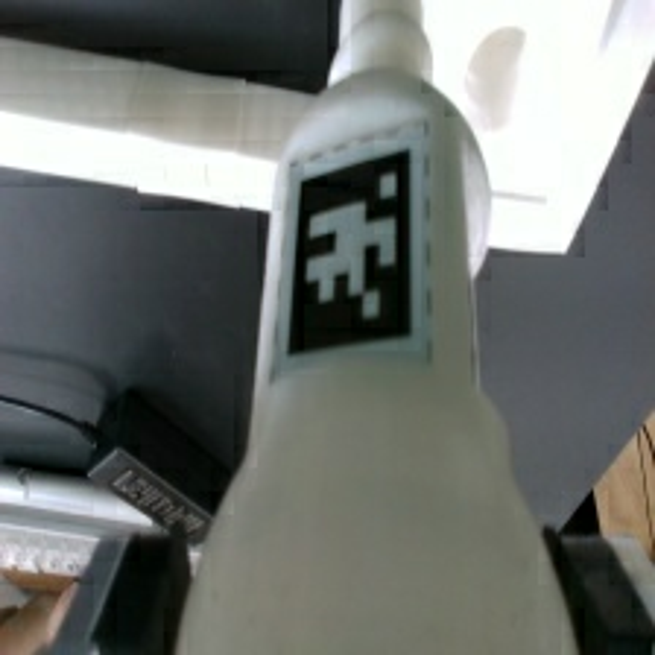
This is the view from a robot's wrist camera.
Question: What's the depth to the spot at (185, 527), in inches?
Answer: It's 16.8 inches away.

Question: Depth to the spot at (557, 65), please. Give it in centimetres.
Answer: Approximately 19.9 centimetres.

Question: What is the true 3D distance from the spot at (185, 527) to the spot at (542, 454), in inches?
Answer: My estimate is 12.7 inches.

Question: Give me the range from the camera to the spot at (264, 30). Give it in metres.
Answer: About 0.224 metres from the camera.

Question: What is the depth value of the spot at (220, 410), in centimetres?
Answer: I'd say 39.5 centimetres.

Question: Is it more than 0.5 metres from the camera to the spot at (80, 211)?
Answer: No

